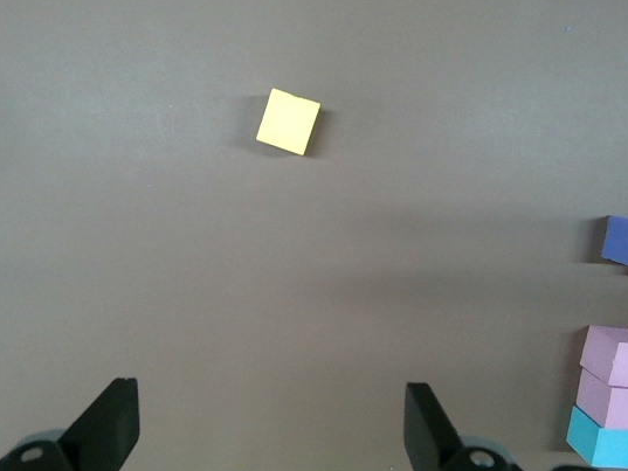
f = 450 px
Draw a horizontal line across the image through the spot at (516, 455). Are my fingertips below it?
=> no
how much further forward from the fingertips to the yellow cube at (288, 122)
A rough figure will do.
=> ~15 in
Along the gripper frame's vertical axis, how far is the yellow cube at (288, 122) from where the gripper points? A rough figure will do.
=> up 6 in
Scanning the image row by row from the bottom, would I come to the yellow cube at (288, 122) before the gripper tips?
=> no
